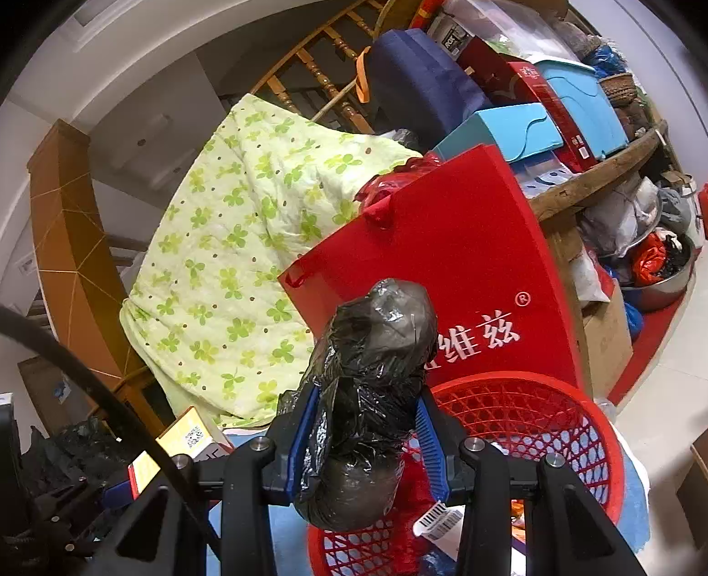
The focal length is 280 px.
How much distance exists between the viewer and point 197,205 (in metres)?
1.140

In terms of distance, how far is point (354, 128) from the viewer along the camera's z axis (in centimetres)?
131.6

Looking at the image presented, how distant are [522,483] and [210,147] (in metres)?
1.567

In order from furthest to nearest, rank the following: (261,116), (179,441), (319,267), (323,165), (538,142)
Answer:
(261,116), (323,165), (538,142), (319,267), (179,441)

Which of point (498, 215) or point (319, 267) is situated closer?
point (498, 215)

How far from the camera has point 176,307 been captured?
43.22 inches

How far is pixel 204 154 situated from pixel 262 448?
4.932 ft

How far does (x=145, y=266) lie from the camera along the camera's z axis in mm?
1119

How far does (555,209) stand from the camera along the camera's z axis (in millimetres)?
405

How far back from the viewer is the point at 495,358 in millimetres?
244

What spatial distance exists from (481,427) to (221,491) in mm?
269

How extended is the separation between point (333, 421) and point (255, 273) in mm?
1116

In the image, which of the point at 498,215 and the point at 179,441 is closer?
the point at 179,441

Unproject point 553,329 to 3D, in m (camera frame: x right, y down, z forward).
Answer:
(0.186, 0.034, 0.211)

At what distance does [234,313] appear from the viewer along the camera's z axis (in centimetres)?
111.2

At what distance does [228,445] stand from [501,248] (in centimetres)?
25.6

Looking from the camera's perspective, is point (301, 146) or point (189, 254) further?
point (189, 254)

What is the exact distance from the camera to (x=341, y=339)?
10.5cm

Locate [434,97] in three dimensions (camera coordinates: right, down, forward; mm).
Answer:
(179, -447, 521)

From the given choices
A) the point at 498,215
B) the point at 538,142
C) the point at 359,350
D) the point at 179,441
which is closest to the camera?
the point at 359,350

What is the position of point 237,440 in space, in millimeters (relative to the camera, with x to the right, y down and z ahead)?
(-381, 478, 743)

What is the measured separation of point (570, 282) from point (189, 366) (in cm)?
133.1

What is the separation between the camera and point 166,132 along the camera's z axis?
209.7cm
